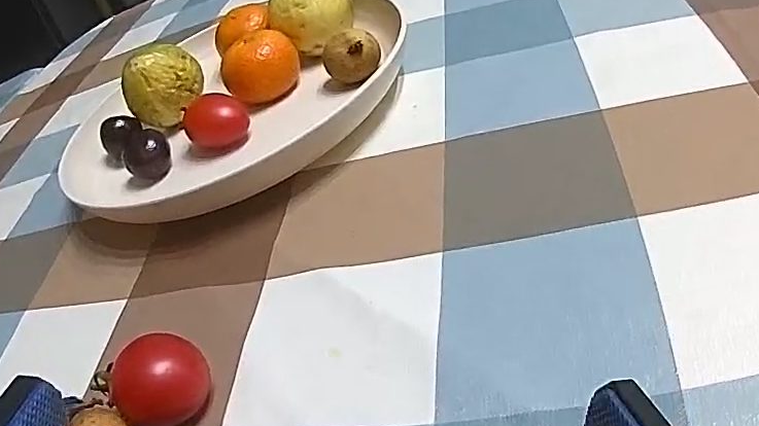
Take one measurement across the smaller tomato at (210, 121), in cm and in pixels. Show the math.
Real span ≈ 3.3 cm
Edge pixels: (182, 121), (249, 121)
Span in the image = 249 − 182 = 67 px
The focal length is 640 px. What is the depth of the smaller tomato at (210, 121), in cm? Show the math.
Distance from the camera = focal length × real span / span in the image = 640 × 3.3 / 67 = 31.5 cm
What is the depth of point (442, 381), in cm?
16.8
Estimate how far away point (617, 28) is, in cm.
27.3
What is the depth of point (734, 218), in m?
0.17
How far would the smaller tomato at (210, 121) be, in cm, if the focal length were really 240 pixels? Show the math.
Distance from the camera = focal length × real span / span in the image = 240 × 3.3 / 67 = 11.8 cm
